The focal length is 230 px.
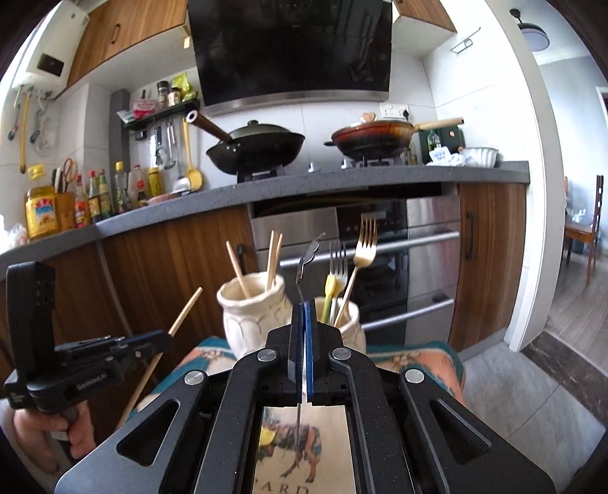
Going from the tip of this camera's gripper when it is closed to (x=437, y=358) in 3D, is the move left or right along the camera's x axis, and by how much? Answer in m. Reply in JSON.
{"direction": "right", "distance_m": 0.200}

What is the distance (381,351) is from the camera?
33.0 centimetres

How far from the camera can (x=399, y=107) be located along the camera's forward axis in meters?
1.012

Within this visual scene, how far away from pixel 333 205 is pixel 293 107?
0.732 metres

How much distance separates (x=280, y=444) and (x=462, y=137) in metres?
1.346

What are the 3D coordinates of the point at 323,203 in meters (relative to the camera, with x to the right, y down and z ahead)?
(0.049, -0.121, 0.581)

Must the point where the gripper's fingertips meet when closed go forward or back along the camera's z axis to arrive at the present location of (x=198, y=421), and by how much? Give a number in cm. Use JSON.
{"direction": "back", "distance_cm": 7.7}

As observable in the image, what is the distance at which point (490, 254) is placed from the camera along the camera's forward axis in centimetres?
63.8

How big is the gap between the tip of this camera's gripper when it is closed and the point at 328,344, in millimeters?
39

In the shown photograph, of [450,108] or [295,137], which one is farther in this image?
[450,108]

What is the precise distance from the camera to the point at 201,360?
35.1cm

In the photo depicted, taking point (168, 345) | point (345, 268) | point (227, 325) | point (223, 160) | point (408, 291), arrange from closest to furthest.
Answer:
point (168, 345) → point (227, 325) → point (345, 268) → point (408, 291) → point (223, 160)

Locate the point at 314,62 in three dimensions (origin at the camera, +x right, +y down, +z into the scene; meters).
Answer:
(0.044, -0.842, 0.799)

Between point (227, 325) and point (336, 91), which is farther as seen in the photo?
point (336, 91)

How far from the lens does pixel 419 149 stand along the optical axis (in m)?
1.000

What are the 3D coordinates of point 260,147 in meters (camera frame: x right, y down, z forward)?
(-0.136, -0.322, 0.671)

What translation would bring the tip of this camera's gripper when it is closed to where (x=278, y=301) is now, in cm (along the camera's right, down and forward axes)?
(-3.0, 2.1, 13.1)

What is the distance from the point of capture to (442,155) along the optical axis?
2.289 ft

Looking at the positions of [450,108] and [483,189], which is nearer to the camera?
[483,189]

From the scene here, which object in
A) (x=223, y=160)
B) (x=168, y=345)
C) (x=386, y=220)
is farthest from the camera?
(x=223, y=160)

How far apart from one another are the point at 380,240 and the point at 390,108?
0.888m

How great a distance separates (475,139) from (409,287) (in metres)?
0.865

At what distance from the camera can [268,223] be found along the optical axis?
0.539 metres

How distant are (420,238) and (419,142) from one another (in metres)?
0.724

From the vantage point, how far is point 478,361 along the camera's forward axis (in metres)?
0.750

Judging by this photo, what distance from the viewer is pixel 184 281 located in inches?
21.61

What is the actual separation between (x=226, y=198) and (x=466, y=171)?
0.652 metres
